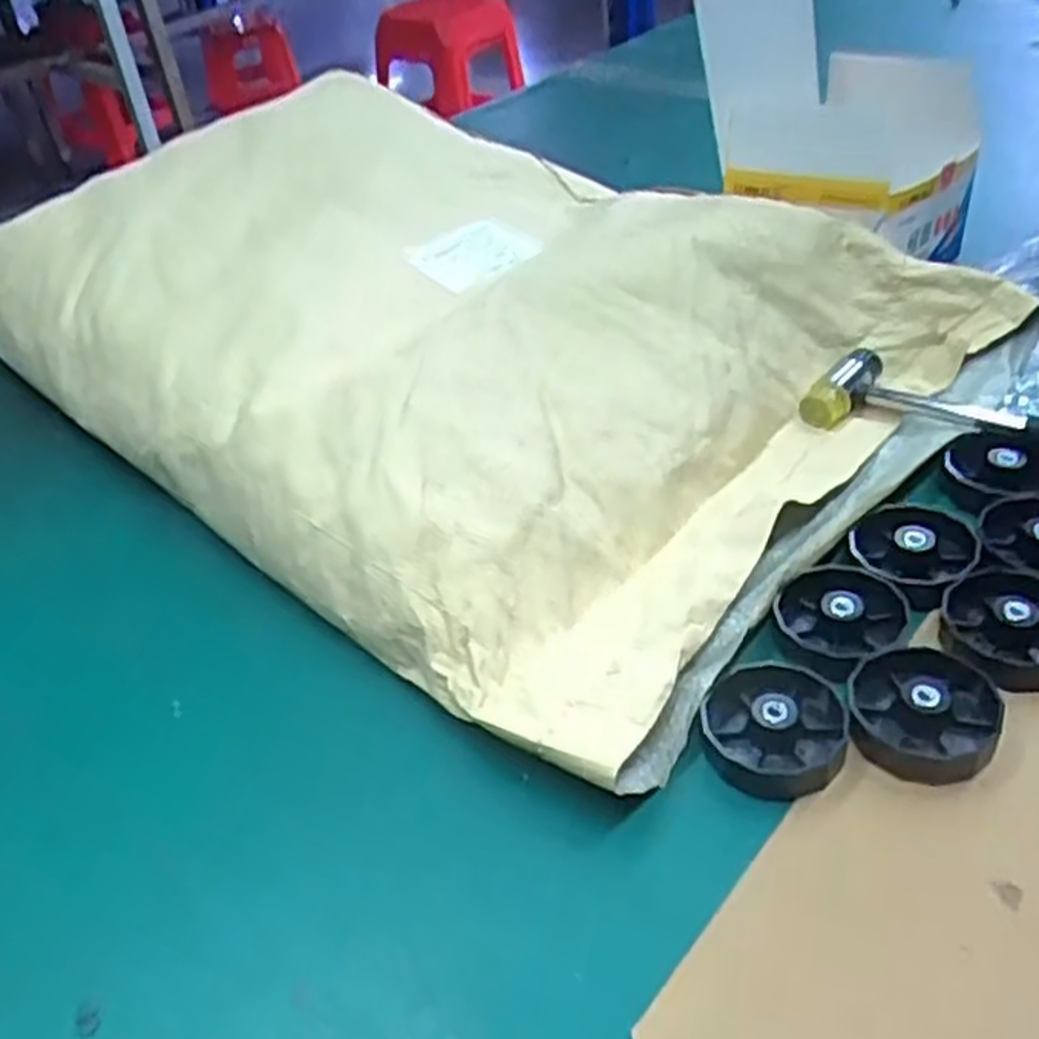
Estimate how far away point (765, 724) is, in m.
0.47
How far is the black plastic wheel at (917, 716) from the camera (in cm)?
47.3
